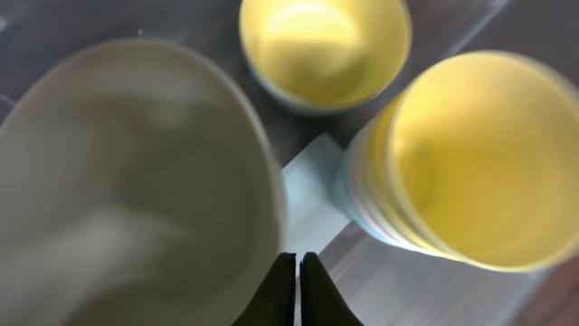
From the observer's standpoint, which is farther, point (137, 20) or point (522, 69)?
point (137, 20)

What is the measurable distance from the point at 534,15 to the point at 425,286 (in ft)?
1.00

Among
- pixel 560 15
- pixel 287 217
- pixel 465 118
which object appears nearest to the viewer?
pixel 465 118

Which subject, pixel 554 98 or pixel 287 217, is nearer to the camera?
pixel 554 98

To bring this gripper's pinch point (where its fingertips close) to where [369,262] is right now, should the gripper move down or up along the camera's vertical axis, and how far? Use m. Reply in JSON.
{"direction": "down", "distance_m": 0.049}

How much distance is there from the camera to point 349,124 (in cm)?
26.3

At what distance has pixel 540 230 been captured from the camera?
10.8 cm

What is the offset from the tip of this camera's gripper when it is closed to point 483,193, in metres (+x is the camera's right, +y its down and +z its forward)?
(0.096, -0.019, 0.049)

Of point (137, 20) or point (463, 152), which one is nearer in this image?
point (463, 152)

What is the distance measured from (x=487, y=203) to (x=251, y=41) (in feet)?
0.58

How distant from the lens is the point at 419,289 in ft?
0.81

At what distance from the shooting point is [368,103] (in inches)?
10.60

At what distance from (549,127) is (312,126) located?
6.57 inches

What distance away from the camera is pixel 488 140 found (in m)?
0.14

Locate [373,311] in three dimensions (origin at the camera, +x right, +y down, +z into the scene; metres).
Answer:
(0.067, 0.122, 0.240)

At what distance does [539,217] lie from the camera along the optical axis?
0.11 m

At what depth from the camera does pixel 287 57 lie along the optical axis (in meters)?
0.24

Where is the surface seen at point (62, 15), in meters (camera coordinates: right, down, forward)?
(-0.200, -0.129, 0.254)

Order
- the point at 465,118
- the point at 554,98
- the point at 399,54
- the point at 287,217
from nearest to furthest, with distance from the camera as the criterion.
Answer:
1. the point at 554,98
2. the point at 465,118
3. the point at 399,54
4. the point at 287,217

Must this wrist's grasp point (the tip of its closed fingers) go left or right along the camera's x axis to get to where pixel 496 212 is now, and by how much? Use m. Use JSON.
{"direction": "right", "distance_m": 0.094}

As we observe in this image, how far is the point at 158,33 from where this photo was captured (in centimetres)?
25.9

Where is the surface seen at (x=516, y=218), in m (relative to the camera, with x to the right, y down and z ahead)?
(0.093, 0.023, 0.121)

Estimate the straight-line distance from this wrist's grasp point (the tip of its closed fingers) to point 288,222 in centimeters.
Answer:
14.7

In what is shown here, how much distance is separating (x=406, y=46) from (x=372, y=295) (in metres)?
0.19

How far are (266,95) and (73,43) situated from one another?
17.2cm

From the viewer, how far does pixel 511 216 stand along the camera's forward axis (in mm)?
124

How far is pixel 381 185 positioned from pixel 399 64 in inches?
4.73
